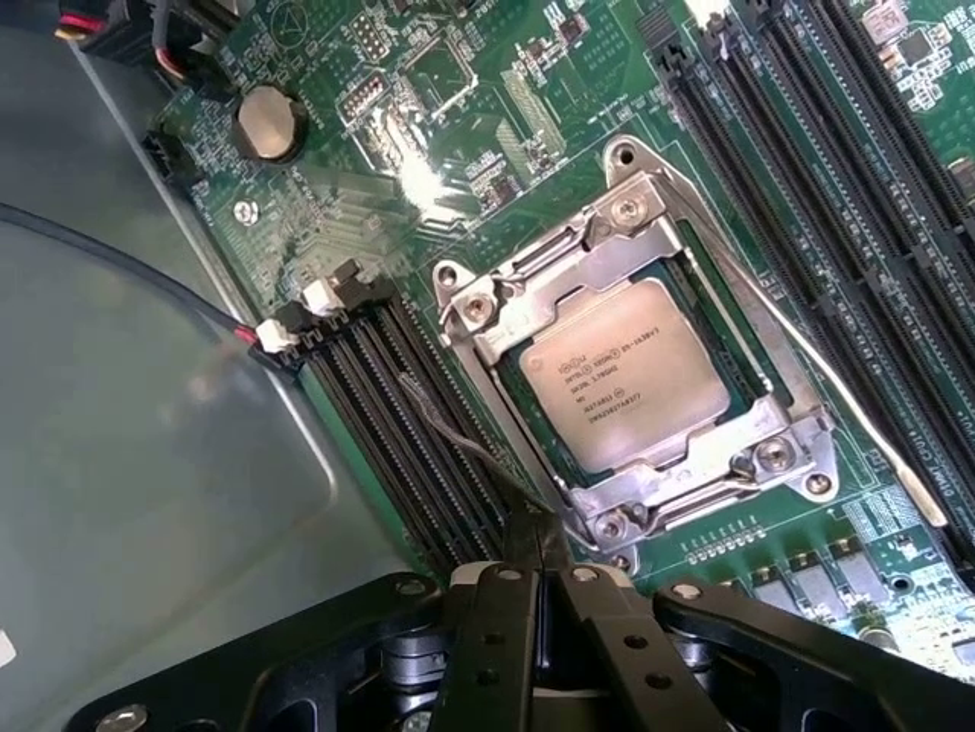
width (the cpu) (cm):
4.3
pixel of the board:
[380, 182]
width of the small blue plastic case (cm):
no small blue plastic case in this image
